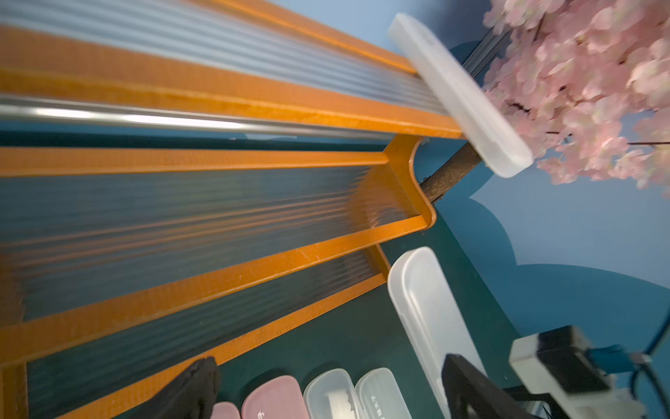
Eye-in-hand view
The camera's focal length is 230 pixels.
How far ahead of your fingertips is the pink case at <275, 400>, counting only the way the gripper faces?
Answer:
The pink case at <275, 400> is 0.106 m ahead.
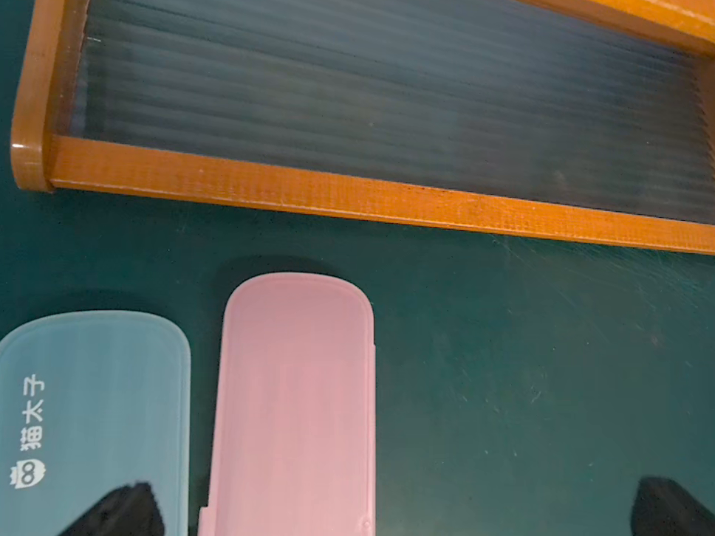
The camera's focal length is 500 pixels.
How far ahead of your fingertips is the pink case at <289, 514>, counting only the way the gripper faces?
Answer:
The pink case at <289, 514> is 0.074 m ahead.
